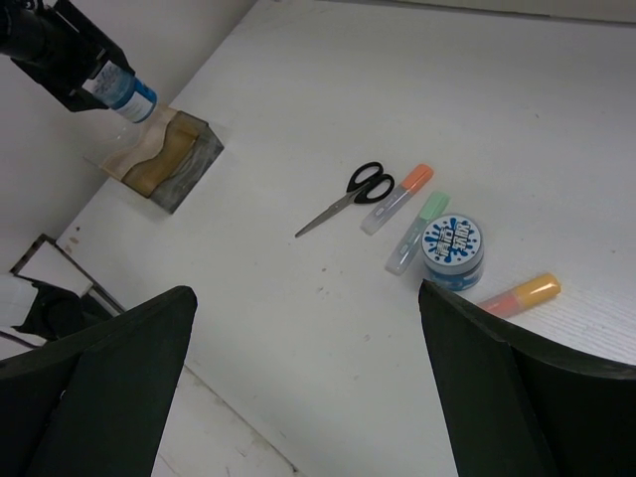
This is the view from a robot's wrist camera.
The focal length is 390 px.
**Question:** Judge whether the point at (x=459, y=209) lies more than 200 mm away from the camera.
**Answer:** Yes

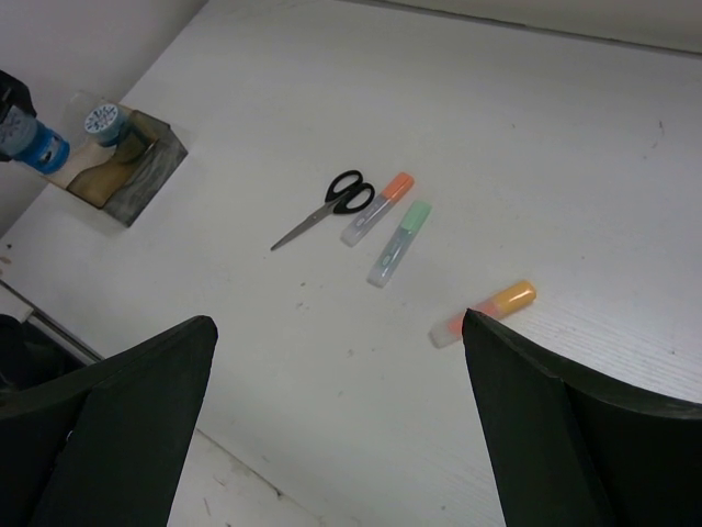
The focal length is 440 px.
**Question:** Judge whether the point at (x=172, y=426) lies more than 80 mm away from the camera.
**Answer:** Yes

